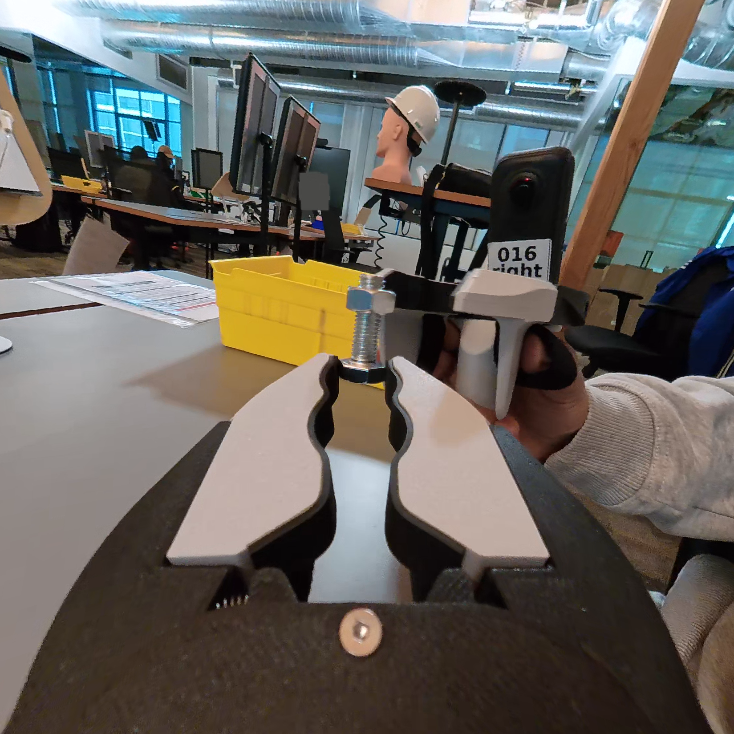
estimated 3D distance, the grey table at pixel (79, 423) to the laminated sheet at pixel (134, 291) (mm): 427
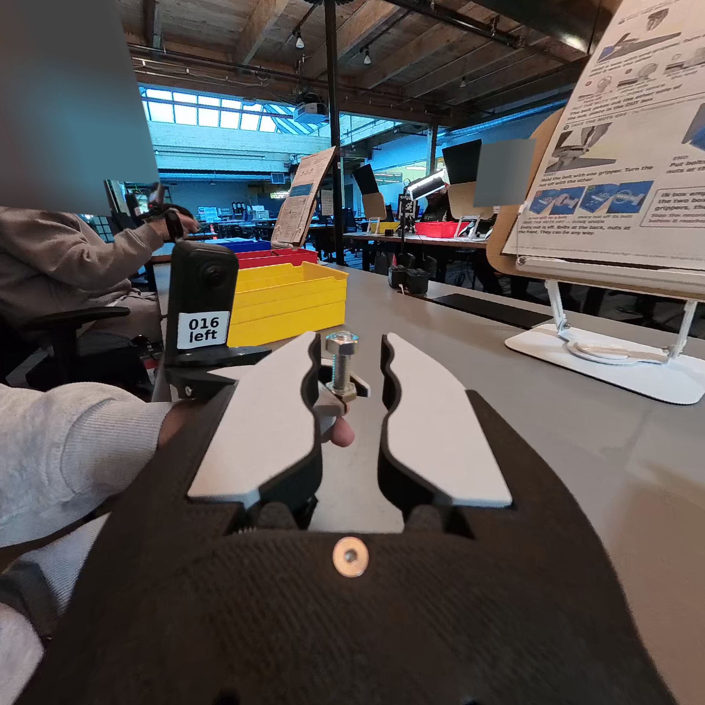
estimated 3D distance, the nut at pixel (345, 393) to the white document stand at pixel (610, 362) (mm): 444
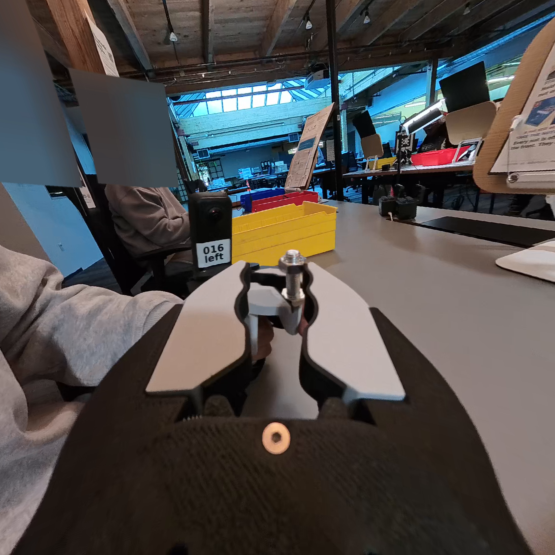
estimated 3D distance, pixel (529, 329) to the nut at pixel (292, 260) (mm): 300
